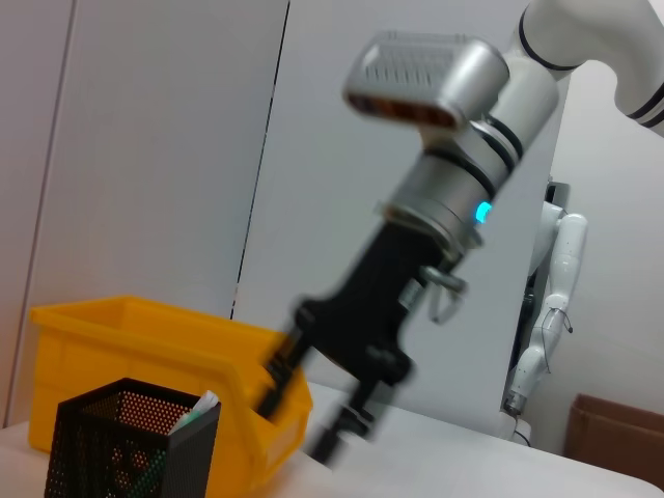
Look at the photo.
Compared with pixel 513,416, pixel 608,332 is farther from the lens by thirty-seven centimetres.
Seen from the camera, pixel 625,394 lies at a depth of two hundred sixty-four centimetres.
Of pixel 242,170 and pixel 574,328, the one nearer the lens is pixel 242,170.
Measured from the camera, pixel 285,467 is sixty centimetres away.
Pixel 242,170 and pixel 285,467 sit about forty-three centimetres from each other.
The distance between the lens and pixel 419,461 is sixty-seven centimetres.
